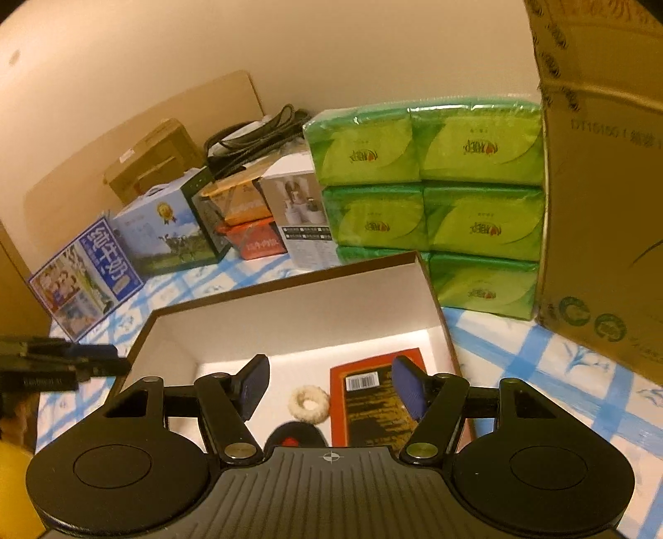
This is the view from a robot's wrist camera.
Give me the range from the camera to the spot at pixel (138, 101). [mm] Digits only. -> 1112
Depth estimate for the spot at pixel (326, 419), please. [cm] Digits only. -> 31.2
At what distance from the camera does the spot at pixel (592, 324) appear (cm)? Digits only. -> 24.2
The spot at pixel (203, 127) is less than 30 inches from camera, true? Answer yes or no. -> No.
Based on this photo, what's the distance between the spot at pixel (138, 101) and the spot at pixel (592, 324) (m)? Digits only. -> 1.789
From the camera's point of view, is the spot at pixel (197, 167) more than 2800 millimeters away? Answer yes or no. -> No.
